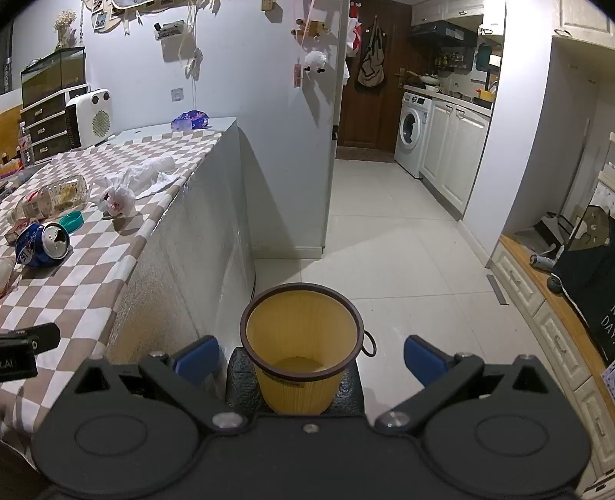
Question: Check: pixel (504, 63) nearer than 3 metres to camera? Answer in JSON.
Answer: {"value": true}

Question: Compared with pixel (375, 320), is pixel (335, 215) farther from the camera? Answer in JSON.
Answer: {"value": true}

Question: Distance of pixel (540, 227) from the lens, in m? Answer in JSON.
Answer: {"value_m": 1.35}

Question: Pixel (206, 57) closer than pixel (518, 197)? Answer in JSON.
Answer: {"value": true}

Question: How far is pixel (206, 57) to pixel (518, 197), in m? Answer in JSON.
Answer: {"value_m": 1.70}

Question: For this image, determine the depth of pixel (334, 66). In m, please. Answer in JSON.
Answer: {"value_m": 0.95}

